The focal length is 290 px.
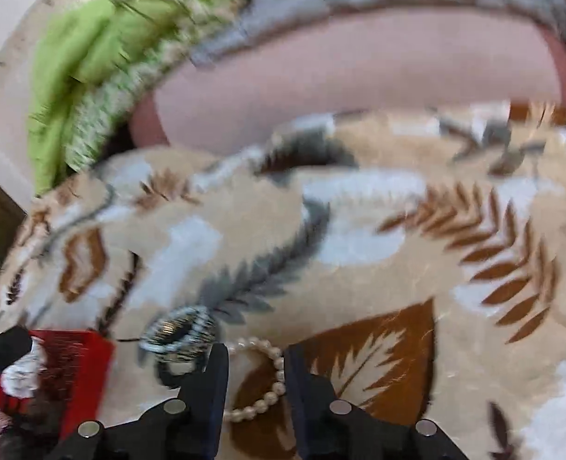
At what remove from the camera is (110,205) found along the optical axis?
0.407 m

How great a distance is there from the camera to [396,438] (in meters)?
0.063

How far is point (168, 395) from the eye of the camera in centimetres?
18.8

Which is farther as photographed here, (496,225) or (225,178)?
(225,178)

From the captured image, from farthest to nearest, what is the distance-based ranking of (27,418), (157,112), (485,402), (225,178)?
(157,112) → (225,178) → (27,418) → (485,402)

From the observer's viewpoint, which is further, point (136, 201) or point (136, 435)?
point (136, 201)

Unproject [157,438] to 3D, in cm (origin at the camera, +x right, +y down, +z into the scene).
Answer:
(-3.2, 5.3, 5.3)

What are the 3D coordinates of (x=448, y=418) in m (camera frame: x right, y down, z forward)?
(0.108, 0.110, 0.127)

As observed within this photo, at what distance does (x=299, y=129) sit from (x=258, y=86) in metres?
0.082

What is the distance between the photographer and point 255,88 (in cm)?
34.7

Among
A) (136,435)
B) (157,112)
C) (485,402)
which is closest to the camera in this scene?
(136,435)

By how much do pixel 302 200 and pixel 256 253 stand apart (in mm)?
74

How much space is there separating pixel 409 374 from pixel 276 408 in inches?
3.66

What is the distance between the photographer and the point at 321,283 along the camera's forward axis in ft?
0.723

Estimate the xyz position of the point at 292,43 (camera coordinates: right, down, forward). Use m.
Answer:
(0.019, -0.245, 0.314)

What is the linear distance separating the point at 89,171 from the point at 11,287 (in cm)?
31.9

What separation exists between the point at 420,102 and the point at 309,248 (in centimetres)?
25.2

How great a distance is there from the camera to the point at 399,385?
15.4 centimetres

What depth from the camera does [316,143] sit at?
0.324 m

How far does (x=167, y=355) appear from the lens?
21.5 cm

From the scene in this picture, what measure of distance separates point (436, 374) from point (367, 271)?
3.74 inches

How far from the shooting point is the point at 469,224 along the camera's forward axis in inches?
8.30

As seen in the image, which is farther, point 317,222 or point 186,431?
point 317,222
